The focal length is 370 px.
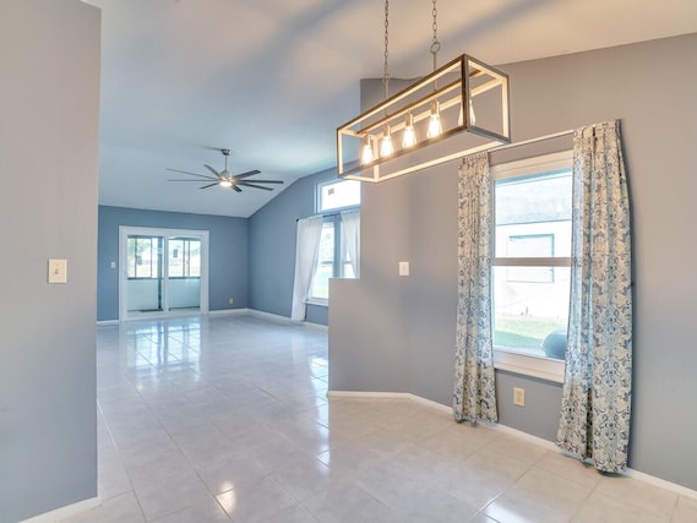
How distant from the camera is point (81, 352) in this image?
1942mm

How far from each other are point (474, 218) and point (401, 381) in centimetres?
165

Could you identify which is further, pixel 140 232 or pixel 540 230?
pixel 140 232

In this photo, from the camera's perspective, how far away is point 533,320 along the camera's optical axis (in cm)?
271

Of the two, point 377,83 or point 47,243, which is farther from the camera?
point 377,83

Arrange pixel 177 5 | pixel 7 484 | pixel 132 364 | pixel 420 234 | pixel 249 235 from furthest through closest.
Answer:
pixel 249 235 > pixel 132 364 > pixel 420 234 > pixel 177 5 > pixel 7 484

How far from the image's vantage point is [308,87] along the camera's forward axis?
11.8 ft

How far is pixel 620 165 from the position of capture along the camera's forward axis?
2.20 meters

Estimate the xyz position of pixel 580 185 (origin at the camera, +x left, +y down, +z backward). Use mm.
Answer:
(-1462, -479, -2333)

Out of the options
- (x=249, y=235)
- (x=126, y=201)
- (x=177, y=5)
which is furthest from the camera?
(x=249, y=235)

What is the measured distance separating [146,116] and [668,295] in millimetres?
5089

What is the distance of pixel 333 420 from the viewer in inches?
117

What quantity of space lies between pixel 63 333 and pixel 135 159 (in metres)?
5.14

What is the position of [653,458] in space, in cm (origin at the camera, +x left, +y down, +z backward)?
(-175, 113, -212)

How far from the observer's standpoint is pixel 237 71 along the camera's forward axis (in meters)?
3.28

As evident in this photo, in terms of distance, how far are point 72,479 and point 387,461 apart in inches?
68.2

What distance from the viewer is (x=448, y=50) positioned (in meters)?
2.78

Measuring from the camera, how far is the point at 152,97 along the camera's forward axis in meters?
3.77

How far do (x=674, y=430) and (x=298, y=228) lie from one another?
245 inches

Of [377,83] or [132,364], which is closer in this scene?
[377,83]

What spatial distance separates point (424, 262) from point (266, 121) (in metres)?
2.66

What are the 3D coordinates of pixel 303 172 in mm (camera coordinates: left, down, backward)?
(862, -1703, -7053)

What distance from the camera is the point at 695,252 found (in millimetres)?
2006
